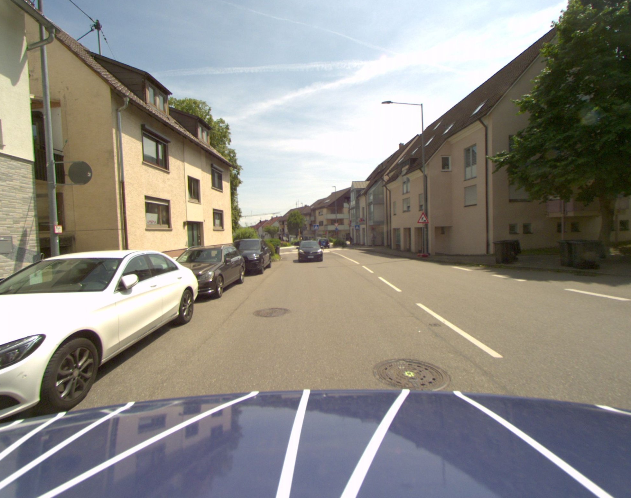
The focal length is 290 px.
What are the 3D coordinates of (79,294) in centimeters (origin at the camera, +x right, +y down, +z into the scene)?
(-369, 71, 447)

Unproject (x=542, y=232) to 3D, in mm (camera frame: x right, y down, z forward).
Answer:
(13959, -1050, 18480)

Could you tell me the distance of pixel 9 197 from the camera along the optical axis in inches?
248

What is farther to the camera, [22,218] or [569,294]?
[569,294]

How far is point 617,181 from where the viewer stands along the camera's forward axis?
12121 mm

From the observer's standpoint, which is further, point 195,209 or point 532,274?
point 195,209

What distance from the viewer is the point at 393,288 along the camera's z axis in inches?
378

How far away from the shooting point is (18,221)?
21.4ft

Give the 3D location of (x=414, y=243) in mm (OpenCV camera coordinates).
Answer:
(8629, -524, 25910)

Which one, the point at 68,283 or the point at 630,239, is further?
the point at 630,239

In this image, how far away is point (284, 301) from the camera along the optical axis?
797 centimetres

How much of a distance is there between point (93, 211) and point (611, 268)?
19.0 m

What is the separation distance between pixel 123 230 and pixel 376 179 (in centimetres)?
3752

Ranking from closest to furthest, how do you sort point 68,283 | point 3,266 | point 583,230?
1. point 68,283
2. point 3,266
3. point 583,230

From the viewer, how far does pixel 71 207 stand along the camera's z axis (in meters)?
10.1

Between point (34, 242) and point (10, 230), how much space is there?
614mm

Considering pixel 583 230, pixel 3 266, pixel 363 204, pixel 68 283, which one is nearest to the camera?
pixel 68 283

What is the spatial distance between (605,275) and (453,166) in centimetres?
1389

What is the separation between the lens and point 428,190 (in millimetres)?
22818

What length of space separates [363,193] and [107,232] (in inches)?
1454

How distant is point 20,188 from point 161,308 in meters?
5.39

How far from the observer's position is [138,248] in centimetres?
1125

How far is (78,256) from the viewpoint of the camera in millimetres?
10169
